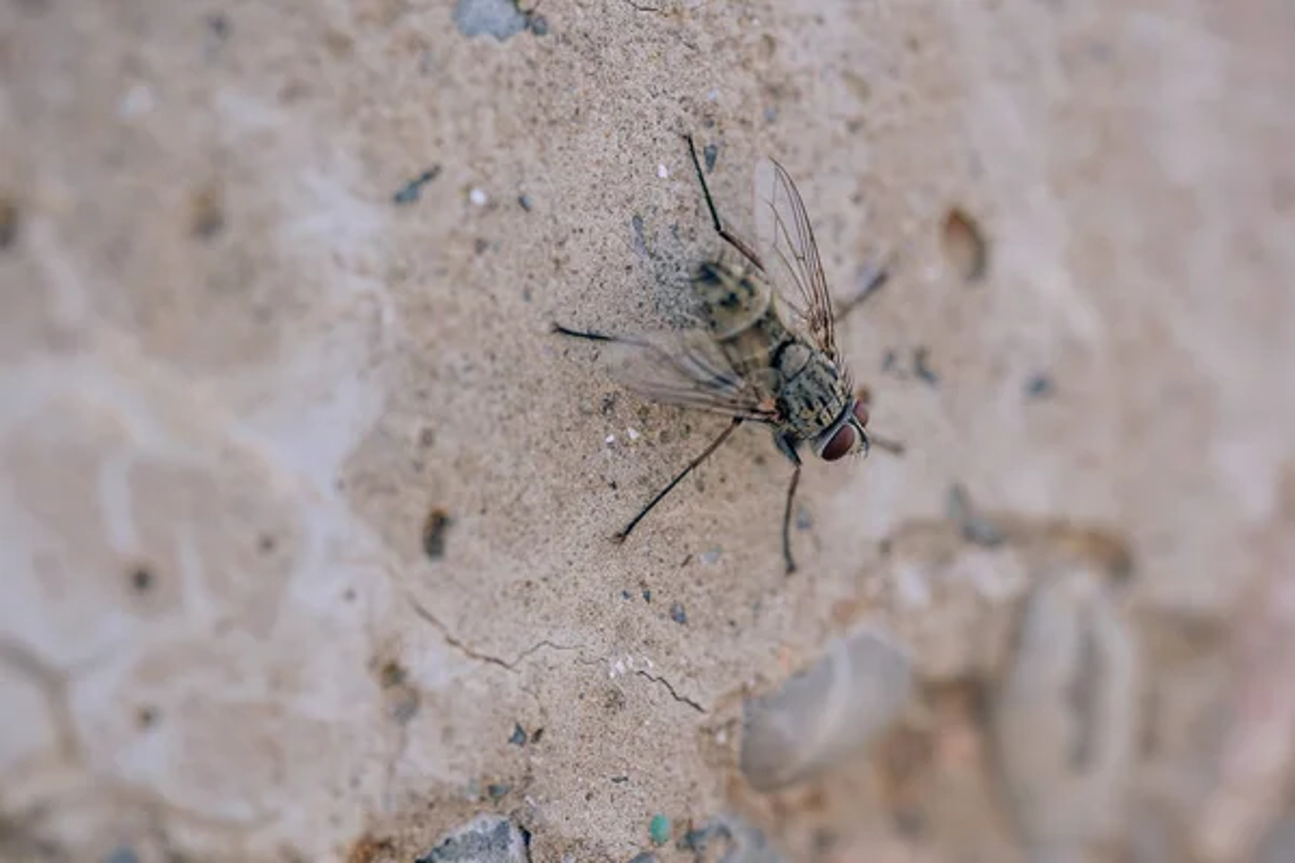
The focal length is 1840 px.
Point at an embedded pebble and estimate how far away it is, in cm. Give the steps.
Location: (1067, 715)
Endpoints: (1058, 857), (1075, 566)
Span in pixels = √((1075 − 1058)² + (857 − 566)²) = 291 px
True span ≈ 1.2 cm
Depth = focal length × true span ÷ span in pixels = 1840 × 1.2 ÷ 291 = 7.6 cm
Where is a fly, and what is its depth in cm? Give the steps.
Location: (756, 344)
Endpoints: (760, 162), (786, 564)
Span in pixels = √((786 − 760)² + (564 − 162)²) = 403 px
True span ≈ 1.3 cm
Depth = focal length × true span ÷ span in pixels = 1840 × 1.3 ÷ 403 = 5.9 cm
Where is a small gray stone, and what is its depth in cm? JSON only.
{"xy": [825, 710], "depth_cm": 6.7}
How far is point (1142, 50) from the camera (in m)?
0.075
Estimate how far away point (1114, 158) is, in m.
0.075
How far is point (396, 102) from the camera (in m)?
0.056
